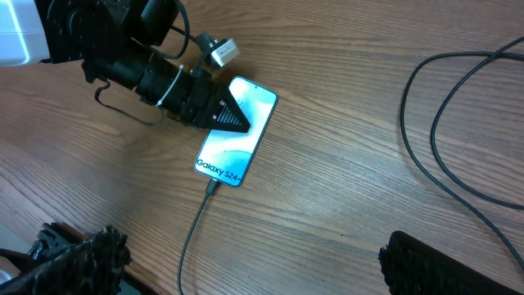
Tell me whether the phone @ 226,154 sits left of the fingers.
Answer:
yep
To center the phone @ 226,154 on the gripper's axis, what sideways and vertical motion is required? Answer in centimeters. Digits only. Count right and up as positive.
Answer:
-5.3, -11.1
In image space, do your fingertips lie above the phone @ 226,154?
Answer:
nope
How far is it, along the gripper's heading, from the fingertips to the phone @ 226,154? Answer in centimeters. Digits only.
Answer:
29.8
